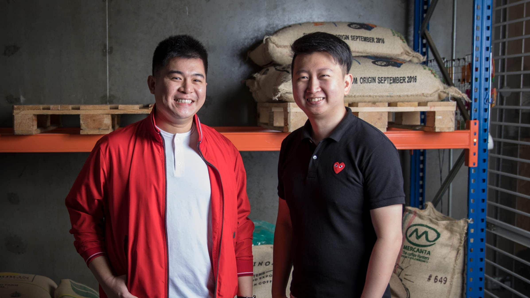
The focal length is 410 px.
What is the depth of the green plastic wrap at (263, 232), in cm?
382.2
